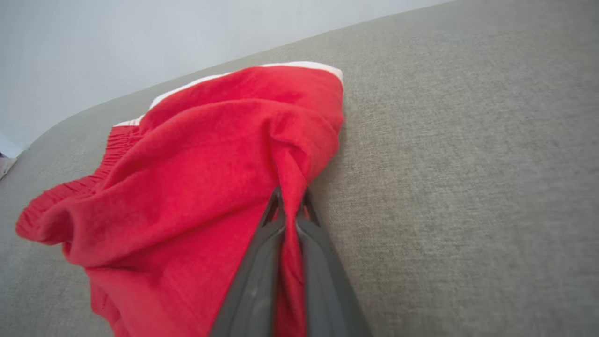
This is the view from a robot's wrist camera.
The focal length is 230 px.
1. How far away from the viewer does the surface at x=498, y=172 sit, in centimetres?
Approximately 10.8 cm
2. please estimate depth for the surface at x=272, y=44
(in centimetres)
Approximately 46.5 cm
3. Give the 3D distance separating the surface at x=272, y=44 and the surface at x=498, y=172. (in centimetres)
Approximately 48.2 cm
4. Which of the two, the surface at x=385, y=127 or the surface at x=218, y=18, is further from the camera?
The surface at x=218, y=18
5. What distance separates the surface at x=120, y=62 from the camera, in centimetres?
Approximately 51.7 cm
